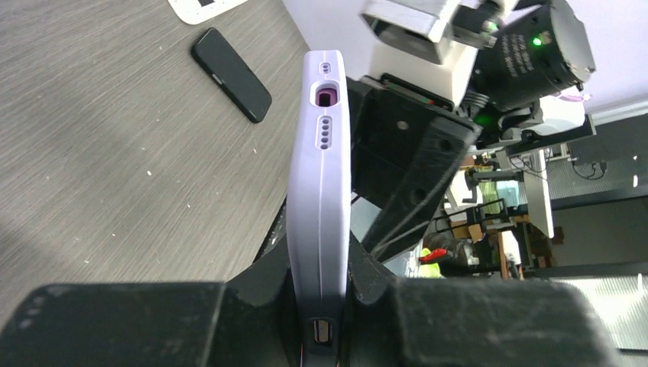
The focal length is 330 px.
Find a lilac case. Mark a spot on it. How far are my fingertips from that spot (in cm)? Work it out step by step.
Where the fingertips would meet: at (316, 225), depth: about 14.9 cm
Lilac case: at (318, 206), depth: about 6.8 cm
Forward = object depth - fingertip depth = 6.8 - 14.9 = -8.1 cm
Right of the fingertips: about 0.2 cm
Down from the fingertips: about -1.4 cm
Total distance = sqrt(forward^2 + right^2 + down^2) = sqrt((-8.1)^2 + 0.2^2 + (-1.4)^2) = 8.2 cm
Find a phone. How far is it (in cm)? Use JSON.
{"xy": [217, 57], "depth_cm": 50.1}
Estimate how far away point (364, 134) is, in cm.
21.7
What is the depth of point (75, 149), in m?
0.326
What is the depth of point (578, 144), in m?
0.891
